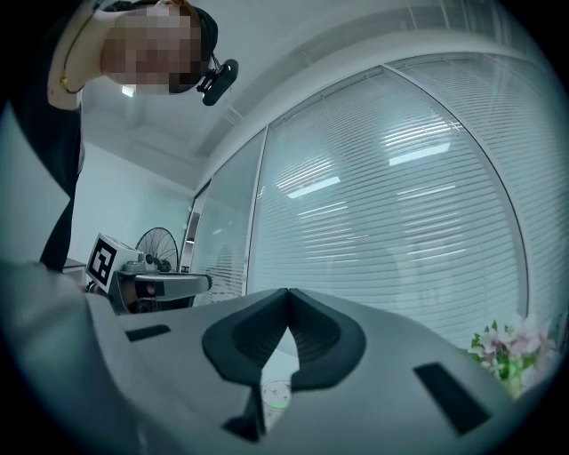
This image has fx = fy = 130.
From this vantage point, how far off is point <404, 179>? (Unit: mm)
about 348 mm
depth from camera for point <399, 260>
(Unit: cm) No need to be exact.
about 31 cm
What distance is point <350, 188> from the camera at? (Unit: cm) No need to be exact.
about 47 cm
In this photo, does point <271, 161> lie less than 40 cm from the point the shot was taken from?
no
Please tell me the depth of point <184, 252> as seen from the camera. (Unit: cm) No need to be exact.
about 183 cm
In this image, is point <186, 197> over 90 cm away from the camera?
yes
